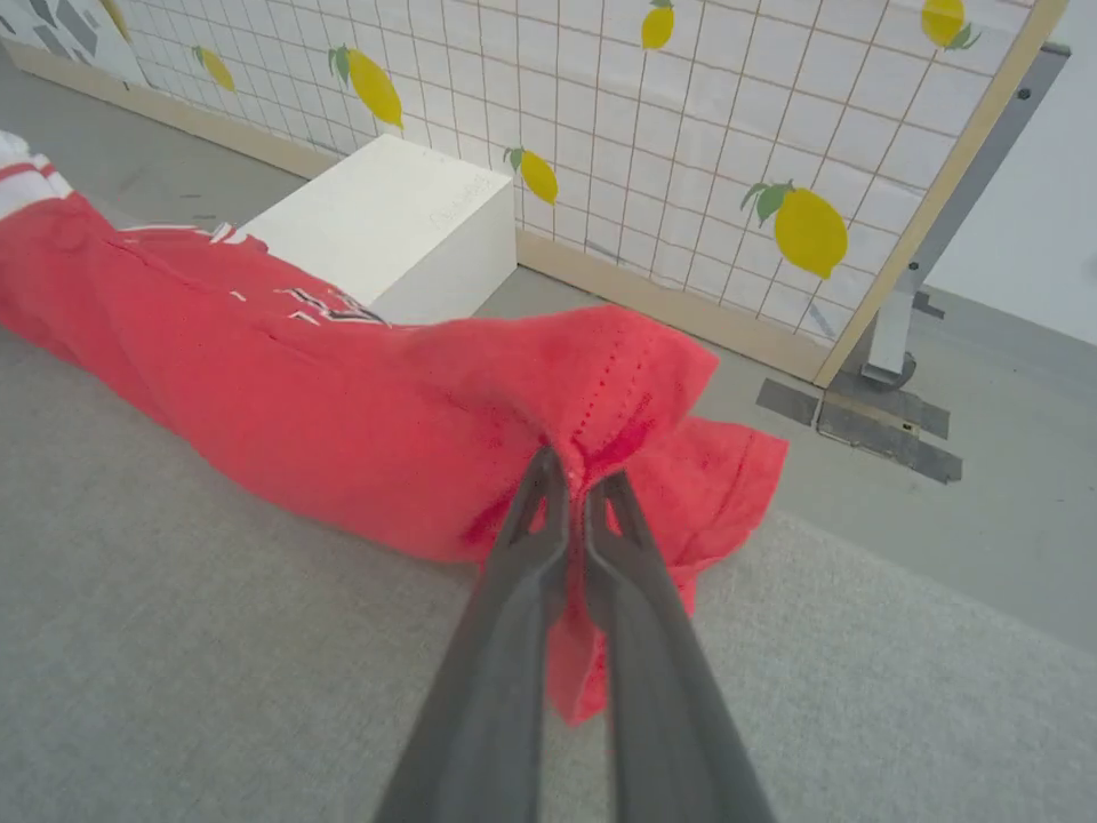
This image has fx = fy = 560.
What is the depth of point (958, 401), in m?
0.724
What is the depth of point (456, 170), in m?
0.763
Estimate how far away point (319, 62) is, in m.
0.777
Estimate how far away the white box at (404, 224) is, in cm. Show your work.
Real size ≈ 28.3 cm
Edge pixels: (317, 176), (504, 279)
Apparent size = √((504 − 317)² + (279 − 176)²) = 213 px
Depth = focal length × real size / apparent size = 560 × 28.3 / 213 = 74.4 cm
